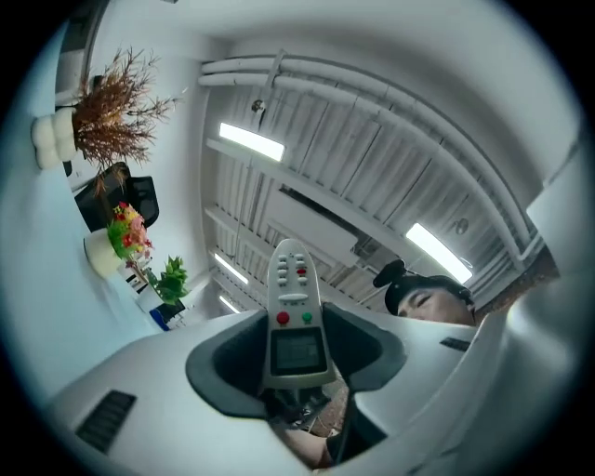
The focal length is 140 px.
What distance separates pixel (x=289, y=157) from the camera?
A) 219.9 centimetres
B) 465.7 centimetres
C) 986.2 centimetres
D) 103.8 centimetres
A)

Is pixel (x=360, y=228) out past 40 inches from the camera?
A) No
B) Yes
B)

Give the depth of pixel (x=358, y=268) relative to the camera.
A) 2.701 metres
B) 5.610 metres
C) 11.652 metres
A)

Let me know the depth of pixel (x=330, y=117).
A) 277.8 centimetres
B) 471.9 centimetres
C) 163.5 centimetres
C)

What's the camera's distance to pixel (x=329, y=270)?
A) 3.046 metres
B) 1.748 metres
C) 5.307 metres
A)

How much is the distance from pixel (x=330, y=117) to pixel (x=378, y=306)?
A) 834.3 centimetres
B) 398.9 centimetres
B)

